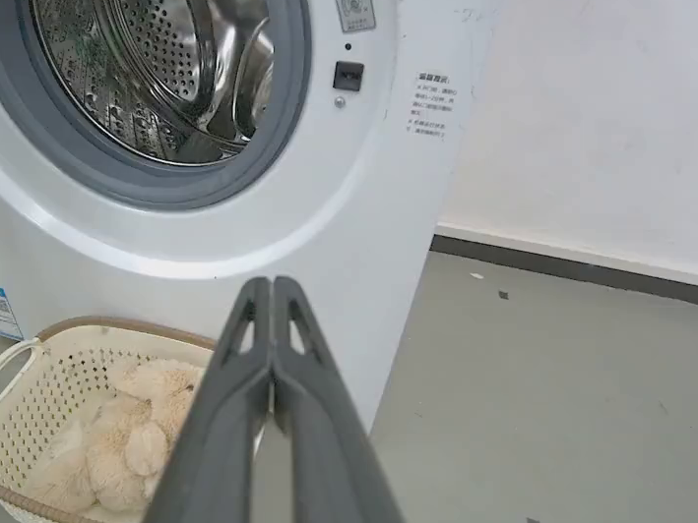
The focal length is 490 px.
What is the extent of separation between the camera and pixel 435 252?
109.3cm

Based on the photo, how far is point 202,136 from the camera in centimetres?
84.9

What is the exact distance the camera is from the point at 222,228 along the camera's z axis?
0.51 m

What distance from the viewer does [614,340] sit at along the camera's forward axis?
953 millimetres

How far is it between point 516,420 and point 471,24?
0.60 meters

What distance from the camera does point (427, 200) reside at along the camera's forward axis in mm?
437

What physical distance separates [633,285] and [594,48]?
1.587ft

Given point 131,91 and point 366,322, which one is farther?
point 131,91

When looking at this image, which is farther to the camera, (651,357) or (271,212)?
(651,357)

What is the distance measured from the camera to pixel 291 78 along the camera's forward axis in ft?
1.33

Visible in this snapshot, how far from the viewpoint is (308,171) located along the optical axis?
458 millimetres

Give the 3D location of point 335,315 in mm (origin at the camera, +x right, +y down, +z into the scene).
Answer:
(-16, 59, 532)

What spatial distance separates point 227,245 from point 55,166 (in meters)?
0.22

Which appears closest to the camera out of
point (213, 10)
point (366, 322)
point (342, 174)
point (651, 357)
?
point (342, 174)

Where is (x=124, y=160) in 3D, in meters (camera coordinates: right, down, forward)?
(-0.261, -0.119, 0.528)

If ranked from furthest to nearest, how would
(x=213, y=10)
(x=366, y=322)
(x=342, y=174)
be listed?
(x=213, y=10) → (x=366, y=322) → (x=342, y=174)

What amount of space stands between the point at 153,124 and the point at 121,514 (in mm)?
621

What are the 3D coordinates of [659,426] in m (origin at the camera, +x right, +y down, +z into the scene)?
(0.467, 0.252, 0.807)

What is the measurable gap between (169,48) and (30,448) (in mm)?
660

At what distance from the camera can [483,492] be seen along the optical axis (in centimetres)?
66.6

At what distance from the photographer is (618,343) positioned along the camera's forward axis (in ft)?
3.12

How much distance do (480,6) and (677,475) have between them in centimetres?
71.5

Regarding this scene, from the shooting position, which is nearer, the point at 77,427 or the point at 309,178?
the point at 309,178
